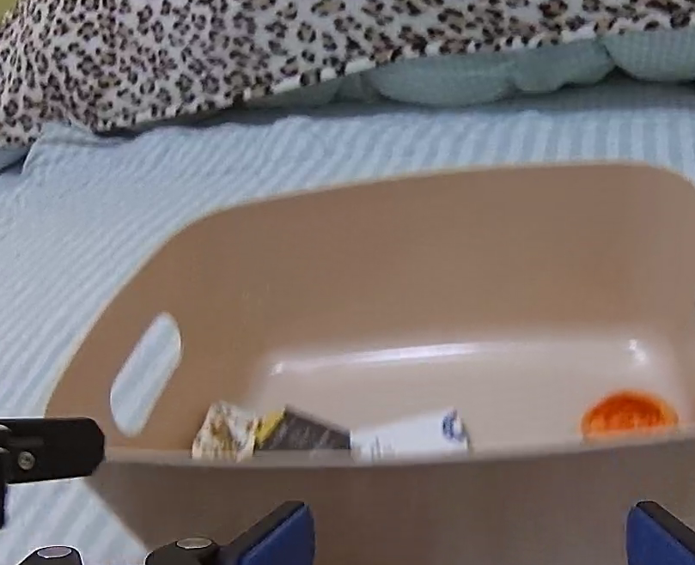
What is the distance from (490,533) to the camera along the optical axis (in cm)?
19.9

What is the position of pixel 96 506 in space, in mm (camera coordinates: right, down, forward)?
(-157, 127, 352)

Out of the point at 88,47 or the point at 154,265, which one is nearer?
the point at 154,265

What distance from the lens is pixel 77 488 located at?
36.8 cm

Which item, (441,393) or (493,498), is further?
(441,393)

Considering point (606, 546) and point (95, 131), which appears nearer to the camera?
point (606, 546)

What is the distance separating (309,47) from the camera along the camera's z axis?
0.757 metres

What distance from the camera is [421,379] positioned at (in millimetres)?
380

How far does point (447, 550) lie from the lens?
20.9 centimetres

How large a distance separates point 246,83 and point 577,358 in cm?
60.8

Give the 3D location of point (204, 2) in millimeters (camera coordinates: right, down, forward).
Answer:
(-201, -369, 781)

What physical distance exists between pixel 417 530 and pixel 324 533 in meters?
0.034

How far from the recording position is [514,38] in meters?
0.660

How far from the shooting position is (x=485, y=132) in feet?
2.202

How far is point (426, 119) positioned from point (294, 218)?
0.397 metres

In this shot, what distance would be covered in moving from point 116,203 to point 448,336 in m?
0.498

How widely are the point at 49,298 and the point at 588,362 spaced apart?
0.487 metres

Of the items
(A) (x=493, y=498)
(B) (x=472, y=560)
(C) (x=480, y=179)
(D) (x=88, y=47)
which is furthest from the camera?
(D) (x=88, y=47)

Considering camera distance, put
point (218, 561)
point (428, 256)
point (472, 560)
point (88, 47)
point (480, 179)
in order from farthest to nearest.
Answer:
point (88, 47)
point (428, 256)
point (480, 179)
point (472, 560)
point (218, 561)

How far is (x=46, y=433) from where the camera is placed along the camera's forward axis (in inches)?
6.99

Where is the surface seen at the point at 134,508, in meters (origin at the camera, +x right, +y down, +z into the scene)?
(-0.089, 0.087, 0.239)

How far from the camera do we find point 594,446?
0.166m

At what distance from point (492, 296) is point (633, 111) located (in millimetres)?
426
